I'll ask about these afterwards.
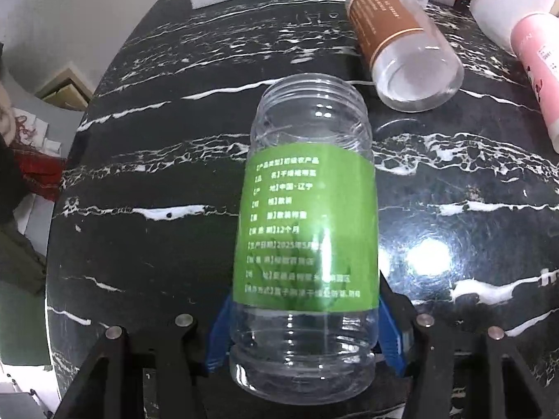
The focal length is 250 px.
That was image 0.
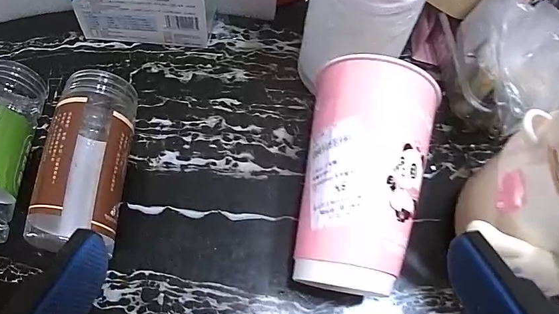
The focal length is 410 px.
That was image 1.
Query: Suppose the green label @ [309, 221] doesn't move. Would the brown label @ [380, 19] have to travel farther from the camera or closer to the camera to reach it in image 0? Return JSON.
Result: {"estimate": "closer"}
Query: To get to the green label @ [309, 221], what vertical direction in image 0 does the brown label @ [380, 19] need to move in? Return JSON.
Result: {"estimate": "down"}
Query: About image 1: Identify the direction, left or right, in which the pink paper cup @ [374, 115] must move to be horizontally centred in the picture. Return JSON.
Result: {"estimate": "left"}
